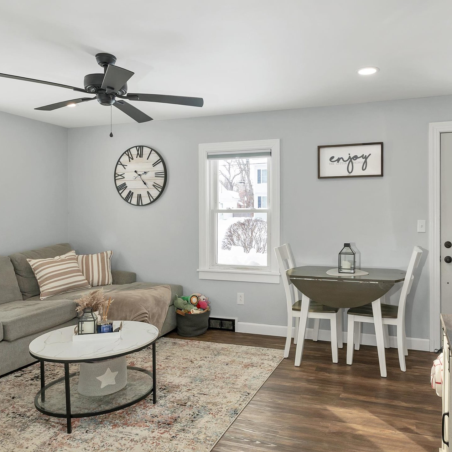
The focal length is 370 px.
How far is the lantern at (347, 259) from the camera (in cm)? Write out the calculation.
Opposite edges: (349, 242), (347, 273)
True size: about 28.8 cm
Size in the image = sqrt((349 - 347)^2 + (273 - 242)^2) = 31 px
Depth = focal length * true size / size in the image = 370 * 28.8 / 31 = 343.7 cm
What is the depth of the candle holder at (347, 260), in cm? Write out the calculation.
Opposite edges: (347, 242), (347, 273)
True size: about 28.8 cm
Size in the image = 273 - 242 = 31 px
Depth = focal length * true size / size in the image = 370 * 28.8 / 31 = 343.7 cm
